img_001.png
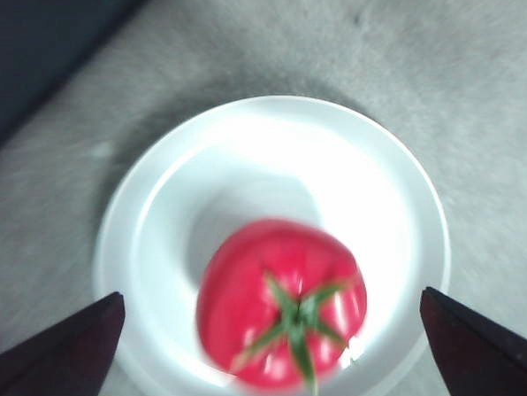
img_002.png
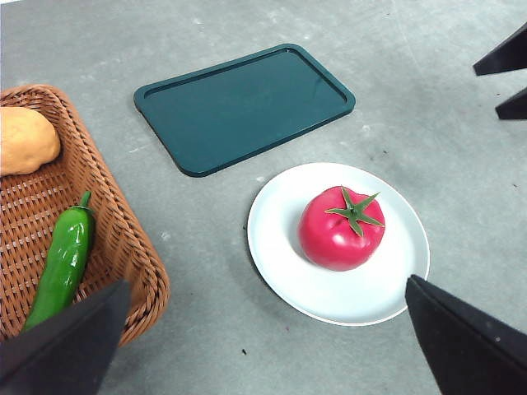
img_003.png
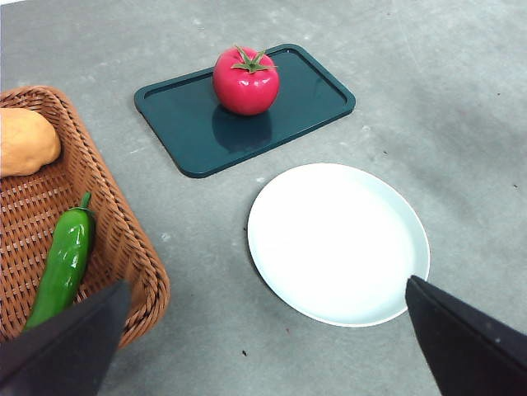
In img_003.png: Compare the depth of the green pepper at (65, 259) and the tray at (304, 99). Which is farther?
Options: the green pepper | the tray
the tray
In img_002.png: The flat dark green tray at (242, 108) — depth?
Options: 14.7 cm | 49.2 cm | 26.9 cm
49.2 cm
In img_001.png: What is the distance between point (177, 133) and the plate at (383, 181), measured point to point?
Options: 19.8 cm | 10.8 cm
10.8 cm
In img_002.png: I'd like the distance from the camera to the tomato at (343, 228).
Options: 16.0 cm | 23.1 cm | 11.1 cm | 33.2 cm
33.2 cm
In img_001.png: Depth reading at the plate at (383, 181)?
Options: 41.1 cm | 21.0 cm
21.0 cm
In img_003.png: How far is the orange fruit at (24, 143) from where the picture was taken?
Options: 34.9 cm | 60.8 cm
34.9 cm
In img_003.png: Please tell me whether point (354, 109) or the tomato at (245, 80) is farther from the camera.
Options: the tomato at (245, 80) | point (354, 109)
point (354, 109)
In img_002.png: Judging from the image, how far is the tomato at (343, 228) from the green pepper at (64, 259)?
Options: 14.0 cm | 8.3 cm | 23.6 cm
23.6 cm
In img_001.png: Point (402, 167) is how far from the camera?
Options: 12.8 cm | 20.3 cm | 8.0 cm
20.3 cm
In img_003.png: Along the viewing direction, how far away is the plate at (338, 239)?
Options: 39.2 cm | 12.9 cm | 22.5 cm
39.2 cm
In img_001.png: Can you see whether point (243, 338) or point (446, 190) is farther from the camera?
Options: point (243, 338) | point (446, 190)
point (446, 190)
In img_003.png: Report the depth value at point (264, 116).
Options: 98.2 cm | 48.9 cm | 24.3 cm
48.9 cm
